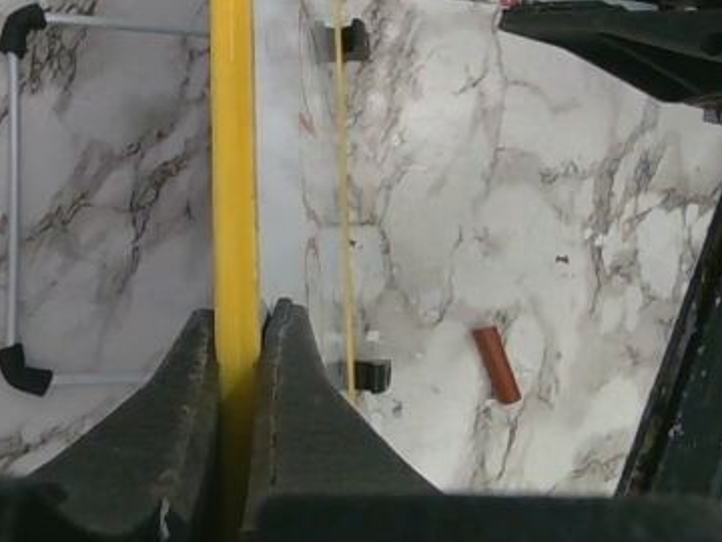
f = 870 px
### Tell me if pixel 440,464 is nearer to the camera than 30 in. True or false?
true

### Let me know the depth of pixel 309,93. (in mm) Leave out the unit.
422

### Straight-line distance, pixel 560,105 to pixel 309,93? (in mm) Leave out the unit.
166

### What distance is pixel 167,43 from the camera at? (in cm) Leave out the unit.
38.7

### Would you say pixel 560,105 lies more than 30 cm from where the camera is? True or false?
true

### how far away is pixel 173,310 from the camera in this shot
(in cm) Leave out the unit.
37.6

